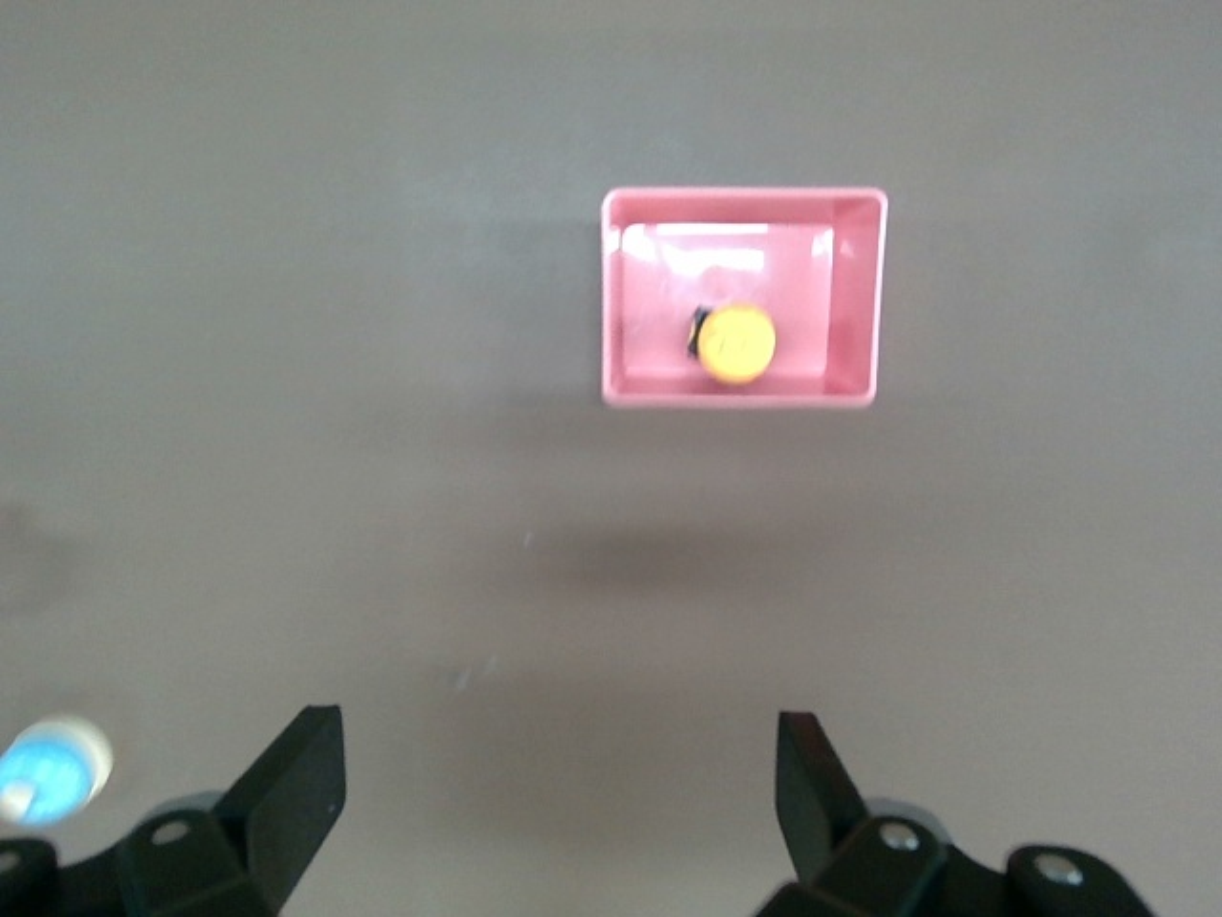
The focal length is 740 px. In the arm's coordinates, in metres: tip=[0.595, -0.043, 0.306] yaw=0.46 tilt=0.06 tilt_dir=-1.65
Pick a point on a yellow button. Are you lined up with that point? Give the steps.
Yellow button: at (736, 335)
Spot straight below the gripper: (608, 473)
Error right in the picture ≈ 0.068 m
Error up in the picture ≈ 0.086 m
Picture right, in the arm's axes = (cos(yaw), sin(yaw)) = (cos(0.46), sin(0.46)) = (0.896, 0.444)
Picture up, in the arm's axes = (-sin(yaw), cos(yaw)) = (-0.444, 0.896)
Move = error right * picture right + error up * picture up = 0.068 * (0.896, 0.444) + 0.086 * (-0.444, 0.896) = (0.023, 0.107) m
Goal = tip + move = (0.595, -0.043) + (0.023, 0.107) = (0.618, 0.064) m
Length of the move = sqrt(0.023^2 + 0.107^2) = 0.109 m
Lined up (within 0.02 m)? 0.109 >= 0.02, so no
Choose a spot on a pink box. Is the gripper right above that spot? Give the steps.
Pink box: at (795, 253)
Spot straight below the gripper: (608, 473)
Error right in the picture ≈ 0.114 m
Error up in the picture ≈ 0.134 m
Picture right, in the arm's axes = (cos(yaw), sin(yaw)) = (cos(0.46), sin(0.46)) = (0.896, 0.444)
Picture up, in the arm's axes = (-sin(yaw), cos(yaw)) = (-0.444, 0.896)
Move = error right * picture right + error up * picture up = 0.114 * (0.896, 0.444) + 0.134 * (-0.444, 0.896) = (0.043, 0.171) m
Goal = tip + move = (0.595, -0.043) + (0.043, 0.171) = (0.638, 0.128) m
Length of the move = sqrt(0.043^2 + 0.171^2) = 0.176 m
Lined up (within 0.02 m)? 0.176 >= 0.02, so no
